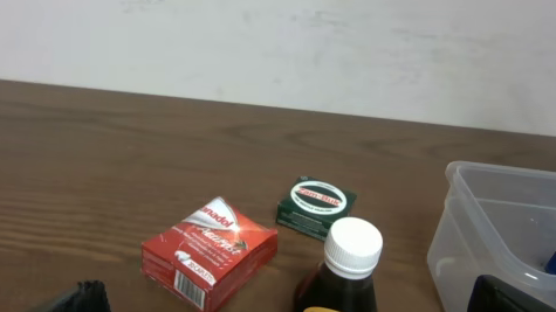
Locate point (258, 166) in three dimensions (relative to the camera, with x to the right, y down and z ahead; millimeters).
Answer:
(-24, 13, 466)

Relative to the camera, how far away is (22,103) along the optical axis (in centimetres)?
54.1

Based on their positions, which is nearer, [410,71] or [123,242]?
[123,242]

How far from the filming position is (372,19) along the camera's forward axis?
0.549 metres

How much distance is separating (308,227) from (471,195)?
148 millimetres

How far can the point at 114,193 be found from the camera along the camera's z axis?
15.37 inches

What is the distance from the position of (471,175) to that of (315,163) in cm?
21.2

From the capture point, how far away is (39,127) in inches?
19.23

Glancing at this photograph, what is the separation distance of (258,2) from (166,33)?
0.142 metres

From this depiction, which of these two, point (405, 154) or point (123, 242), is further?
point (405, 154)

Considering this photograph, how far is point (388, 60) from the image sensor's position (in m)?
0.579

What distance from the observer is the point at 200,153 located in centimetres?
47.6

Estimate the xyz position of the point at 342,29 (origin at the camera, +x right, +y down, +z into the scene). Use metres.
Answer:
(0.094, -0.184, 0.557)

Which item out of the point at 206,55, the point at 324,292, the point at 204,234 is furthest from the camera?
the point at 206,55

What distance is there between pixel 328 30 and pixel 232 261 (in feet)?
1.297

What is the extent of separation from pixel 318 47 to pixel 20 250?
0.447 metres

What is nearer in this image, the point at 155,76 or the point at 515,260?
the point at 515,260

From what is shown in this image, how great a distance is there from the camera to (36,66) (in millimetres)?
591

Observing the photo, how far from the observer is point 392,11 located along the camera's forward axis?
0.544 meters

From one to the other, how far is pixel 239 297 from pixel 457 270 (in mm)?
170

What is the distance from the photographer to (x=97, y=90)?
0.606 meters

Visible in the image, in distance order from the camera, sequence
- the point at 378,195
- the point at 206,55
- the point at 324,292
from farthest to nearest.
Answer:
the point at 206,55, the point at 378,195, the point at 324,292

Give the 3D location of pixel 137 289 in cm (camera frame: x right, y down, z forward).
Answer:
(-10.9, 10.3, 29.2)
